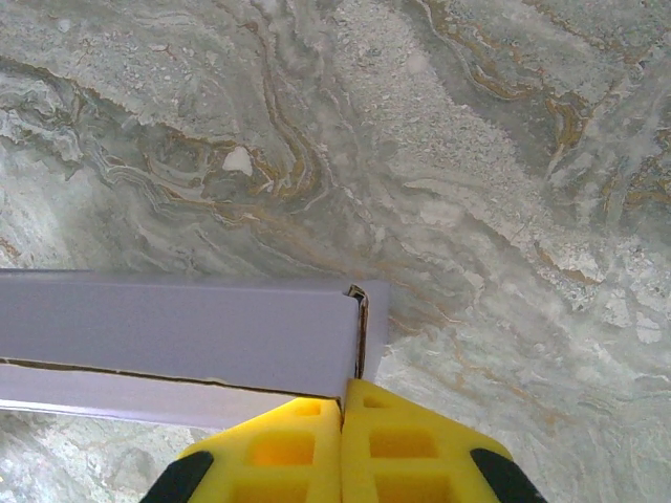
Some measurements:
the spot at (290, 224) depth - 25.9 centimetres
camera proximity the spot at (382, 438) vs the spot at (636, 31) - The spot at (382, 438)
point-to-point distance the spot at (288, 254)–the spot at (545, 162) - 16.0 centimetres
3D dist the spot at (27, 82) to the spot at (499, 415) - 40.1 centimetres
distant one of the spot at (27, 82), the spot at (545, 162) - The spot at (27, 82)
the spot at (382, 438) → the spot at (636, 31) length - 26.7 centimetres
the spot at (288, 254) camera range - 25.9 centimetres
